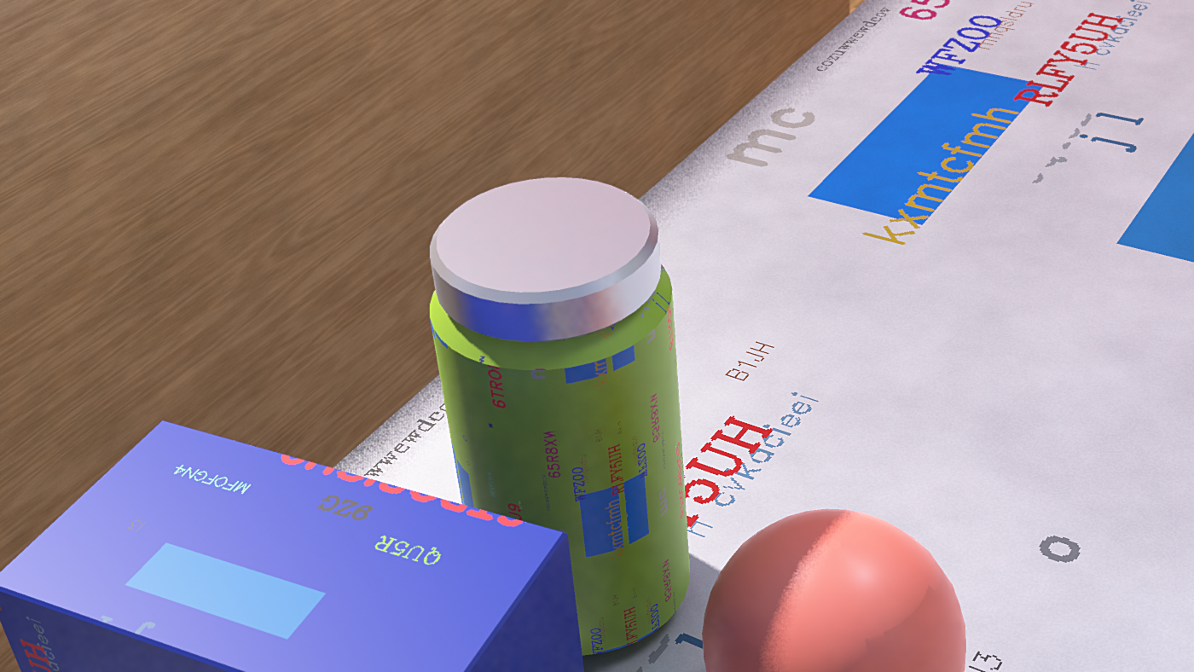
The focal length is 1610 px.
Measured point to point, the surface at (x=548, y=325) and the surface at (x=12, y=669) are 470 mm apart.
Measured point to point, the jar located at (x=569, y=388) and the surface at (x=739, y=600) are 67 mm apart.
Seen from the camera, the jar located at (x=569, y=388) lies at a depth of 398 mm.
